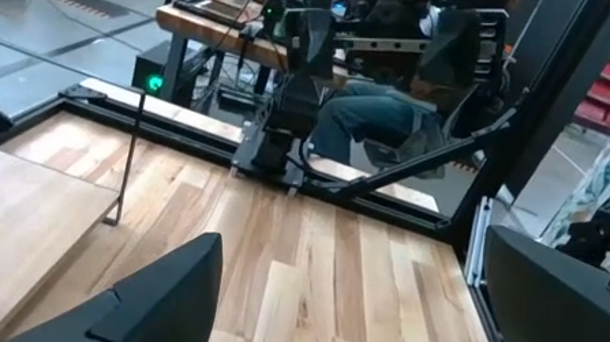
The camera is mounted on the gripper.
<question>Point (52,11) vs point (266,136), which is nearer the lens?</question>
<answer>Point (266,136)</answer>
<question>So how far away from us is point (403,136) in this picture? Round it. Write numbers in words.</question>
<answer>Two hundred sixteen centimetres</answer>
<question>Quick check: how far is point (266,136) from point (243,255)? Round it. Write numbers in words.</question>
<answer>Twenty-four centimetres</answer>
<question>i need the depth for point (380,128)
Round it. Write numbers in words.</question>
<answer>Two hundred sixteen centimetres</answer>
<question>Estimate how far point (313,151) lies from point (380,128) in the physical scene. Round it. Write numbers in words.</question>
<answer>One hundred twenty-seven centimetres</answer>
